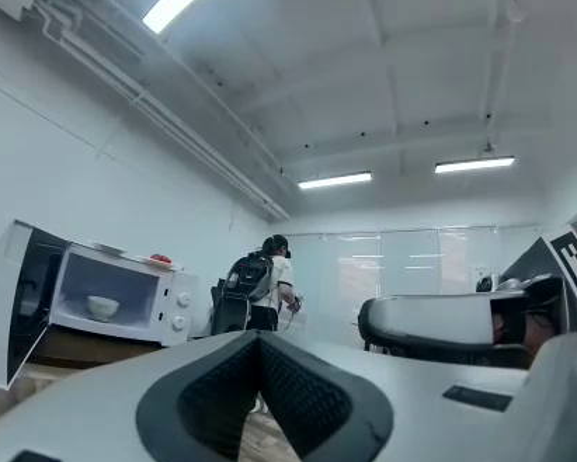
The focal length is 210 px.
Can you see the microwave?

yes

So how far away from us is the surface at column 358, row 51 in this picture in meters?

2.09 m

